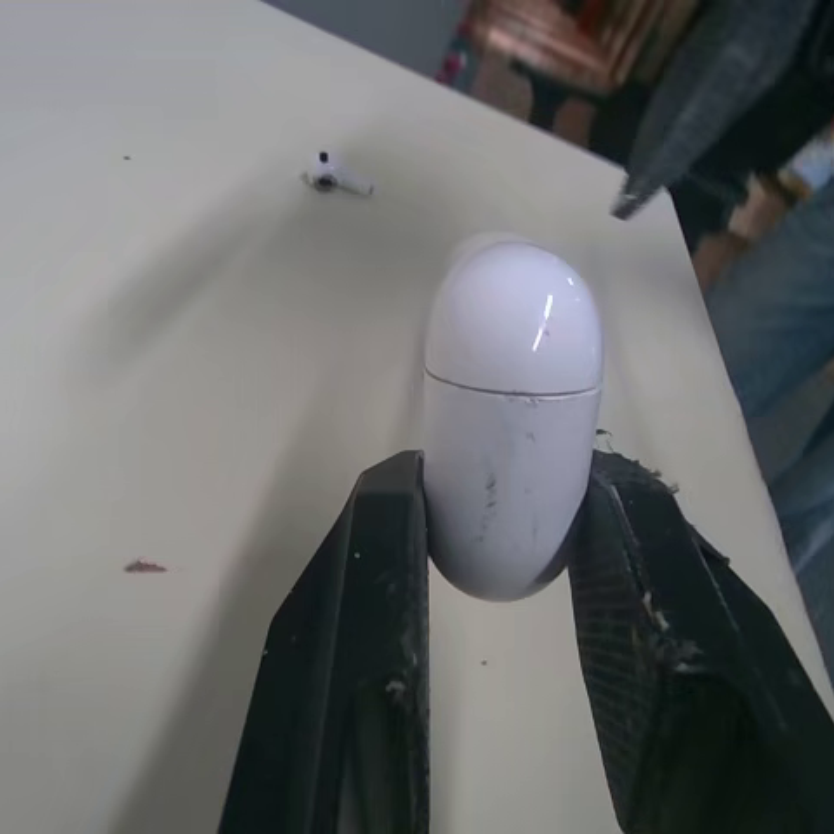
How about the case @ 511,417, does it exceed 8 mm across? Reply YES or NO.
YES
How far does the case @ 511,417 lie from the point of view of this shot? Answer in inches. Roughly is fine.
It's about 3 in away.
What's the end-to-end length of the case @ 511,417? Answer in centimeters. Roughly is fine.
Somewhere around 4 cm.
